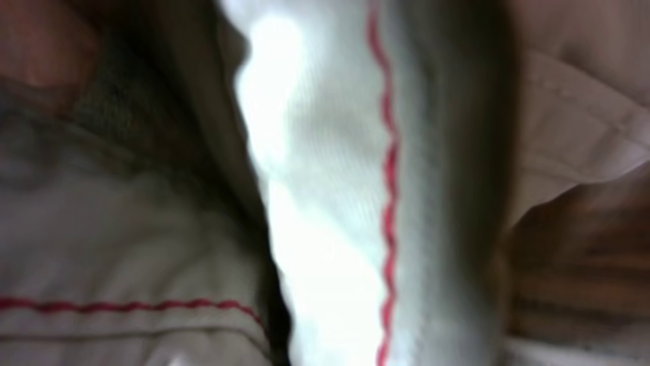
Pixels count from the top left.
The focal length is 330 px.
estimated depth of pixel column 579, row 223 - 0.06m.
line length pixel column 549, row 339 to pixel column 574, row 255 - 0.02m.
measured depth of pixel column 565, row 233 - 0.06m.
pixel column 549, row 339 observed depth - 0.07m.
